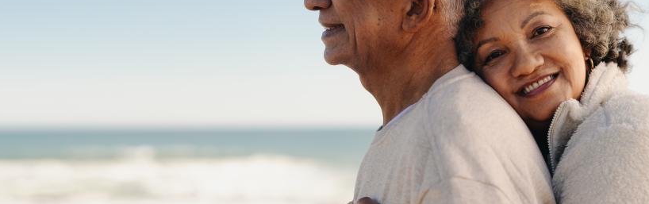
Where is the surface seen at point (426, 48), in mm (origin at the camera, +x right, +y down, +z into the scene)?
(220, -115, 1598)

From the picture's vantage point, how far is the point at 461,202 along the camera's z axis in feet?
3.64

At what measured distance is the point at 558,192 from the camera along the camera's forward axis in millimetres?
1310

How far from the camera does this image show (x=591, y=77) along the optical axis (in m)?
1.55

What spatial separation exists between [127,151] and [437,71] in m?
34.1

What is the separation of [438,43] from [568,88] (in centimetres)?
29

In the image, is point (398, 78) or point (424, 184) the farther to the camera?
point (398, 78)

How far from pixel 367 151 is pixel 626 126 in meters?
0.55

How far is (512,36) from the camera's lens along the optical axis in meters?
1.52

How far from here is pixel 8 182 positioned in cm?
2367

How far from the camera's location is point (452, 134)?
1.19 metres

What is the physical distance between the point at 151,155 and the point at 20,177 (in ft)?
22.5

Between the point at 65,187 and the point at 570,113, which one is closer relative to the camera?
the point at 570,113

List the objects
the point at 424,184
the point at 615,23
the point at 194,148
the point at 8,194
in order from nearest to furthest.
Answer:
the point at 424,184
the point at 615,23
the point at 8,194
the point at 194,148

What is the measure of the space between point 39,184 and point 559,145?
23.4 metres

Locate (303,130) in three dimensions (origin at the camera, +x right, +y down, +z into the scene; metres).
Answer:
(-1.46, 2.00, 52.05)

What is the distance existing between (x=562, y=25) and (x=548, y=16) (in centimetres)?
5

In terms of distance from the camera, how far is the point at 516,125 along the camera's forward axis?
132cm

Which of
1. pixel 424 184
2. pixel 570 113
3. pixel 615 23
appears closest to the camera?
pixel 424 184

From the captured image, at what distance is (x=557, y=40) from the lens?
153cm

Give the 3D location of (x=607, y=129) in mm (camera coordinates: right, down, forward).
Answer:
(496, 49, 1282)

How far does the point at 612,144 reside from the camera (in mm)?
1253

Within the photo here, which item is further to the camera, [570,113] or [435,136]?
[570,113]
